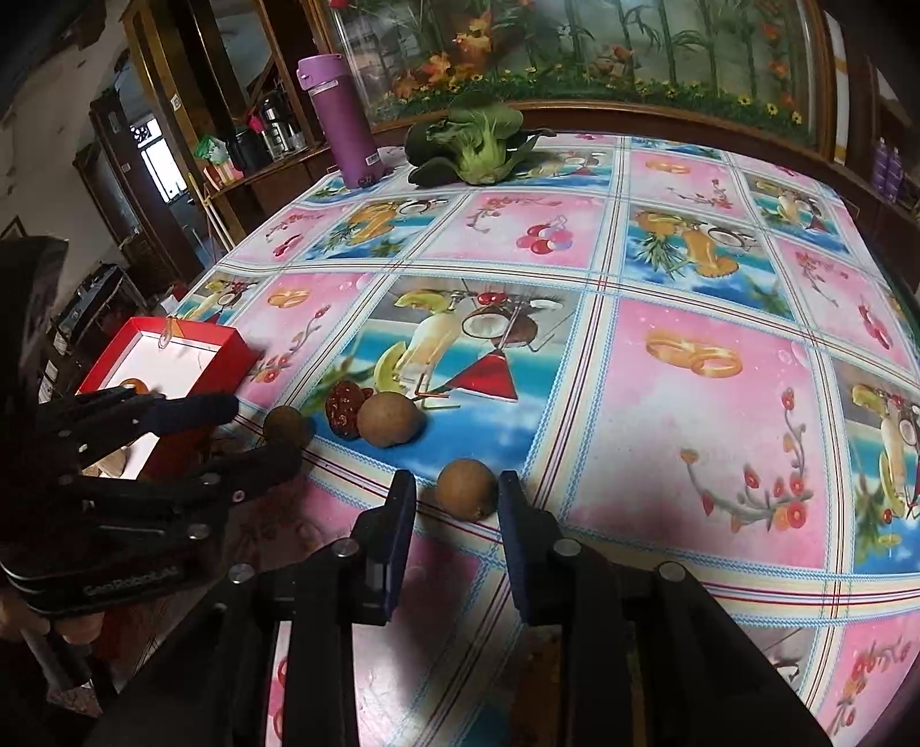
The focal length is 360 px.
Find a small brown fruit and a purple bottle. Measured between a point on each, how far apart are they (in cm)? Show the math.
Small brown fruit: pixel (466, 490), depth ~ 11.1 cm
Purple bottle: pixel (342, 121), depth ~ 35.1 cm
Difference in the image plane ~ 41.3 cm
Depth difference = 35.1 - 11.1 = 24.0 cm
Distance = sqrt(difference in the image plane**2 + depth difference**2) = sqrt(41.3**2 + 24.0**2) = 47.8 cm
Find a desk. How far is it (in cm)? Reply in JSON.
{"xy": [690, 403], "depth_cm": 12.8}
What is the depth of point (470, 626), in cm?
9.7
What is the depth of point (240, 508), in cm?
14.3
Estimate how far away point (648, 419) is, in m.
0.129
